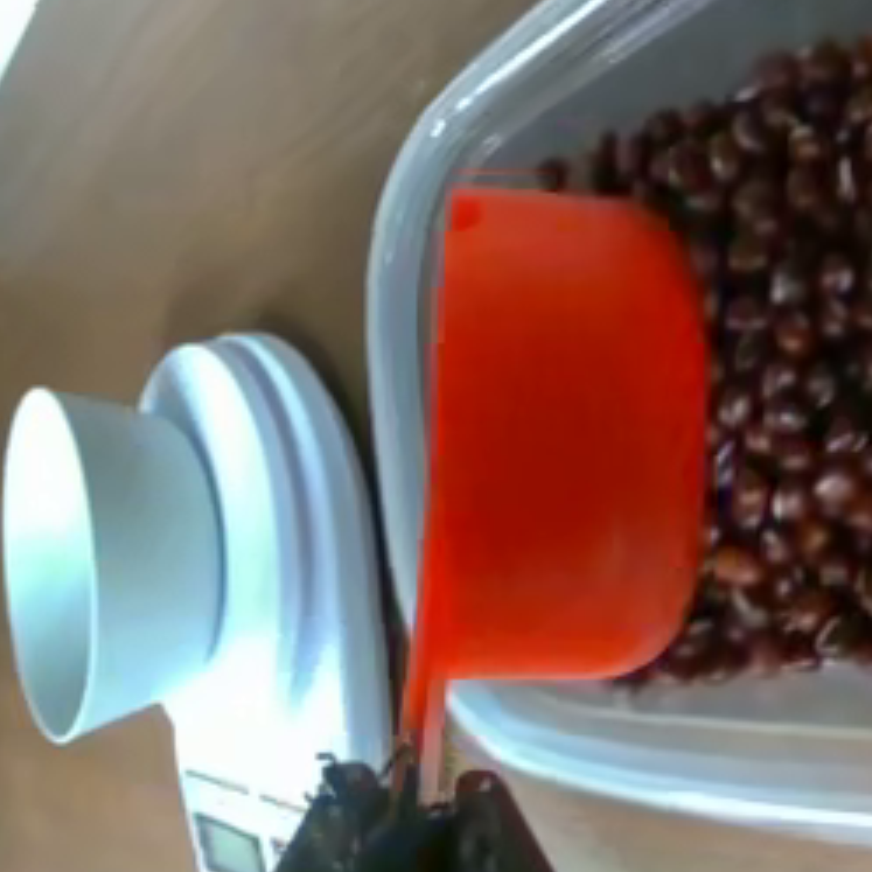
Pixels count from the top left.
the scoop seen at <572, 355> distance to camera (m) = 0.126
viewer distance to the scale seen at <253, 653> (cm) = 36.2
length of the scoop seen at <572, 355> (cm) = 5.7
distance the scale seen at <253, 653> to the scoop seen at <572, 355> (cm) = 26.0
